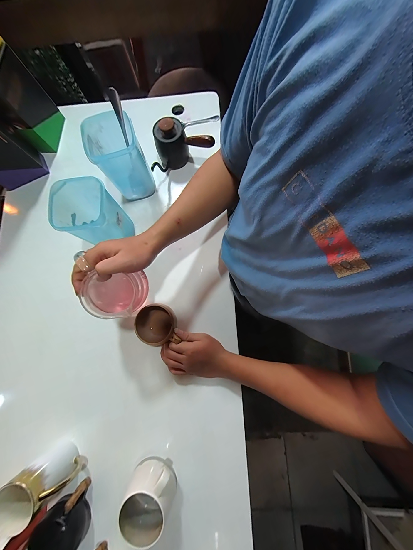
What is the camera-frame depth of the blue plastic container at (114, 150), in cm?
42.9
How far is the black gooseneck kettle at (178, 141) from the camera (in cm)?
46.3
